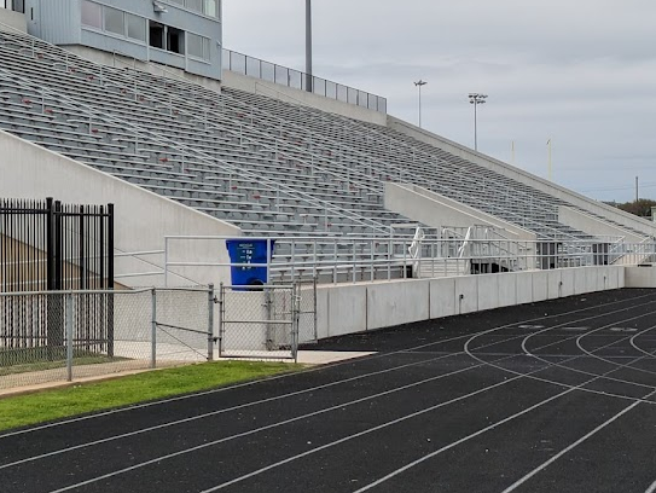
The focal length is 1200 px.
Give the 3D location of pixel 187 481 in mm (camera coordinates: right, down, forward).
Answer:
(-1226, 2066, 10752)

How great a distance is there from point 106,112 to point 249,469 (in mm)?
23950

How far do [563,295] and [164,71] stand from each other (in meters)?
16.8

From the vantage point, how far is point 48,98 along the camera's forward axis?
32028 millimetres

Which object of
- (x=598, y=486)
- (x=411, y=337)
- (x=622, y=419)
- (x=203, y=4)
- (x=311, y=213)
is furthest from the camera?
(x=203, y=4)

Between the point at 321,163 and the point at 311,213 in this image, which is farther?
the point at 321,163

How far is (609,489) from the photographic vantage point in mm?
10049

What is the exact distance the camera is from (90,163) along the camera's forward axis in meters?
27.6

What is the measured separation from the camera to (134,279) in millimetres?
24840

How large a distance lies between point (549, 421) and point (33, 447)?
568cm

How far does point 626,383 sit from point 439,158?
40.4 m

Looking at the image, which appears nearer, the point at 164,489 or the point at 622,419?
the point at 164,489

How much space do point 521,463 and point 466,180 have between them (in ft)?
137

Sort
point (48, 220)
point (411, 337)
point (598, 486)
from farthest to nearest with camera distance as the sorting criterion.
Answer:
point (411, 337)
point (48, 220)
point (598, 486)

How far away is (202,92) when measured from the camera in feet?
150

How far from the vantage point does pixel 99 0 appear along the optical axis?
41654 millimetres

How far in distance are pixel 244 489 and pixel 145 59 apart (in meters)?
35.8

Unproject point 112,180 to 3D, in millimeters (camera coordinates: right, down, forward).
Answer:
(-4439, -1371, 25204)

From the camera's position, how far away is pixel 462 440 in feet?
41.4

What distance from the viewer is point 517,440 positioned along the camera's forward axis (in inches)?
494

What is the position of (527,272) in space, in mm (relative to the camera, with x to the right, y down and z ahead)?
(6330, 829, 37809)

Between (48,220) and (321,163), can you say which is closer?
(48,220)

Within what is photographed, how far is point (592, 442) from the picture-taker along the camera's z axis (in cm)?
1234
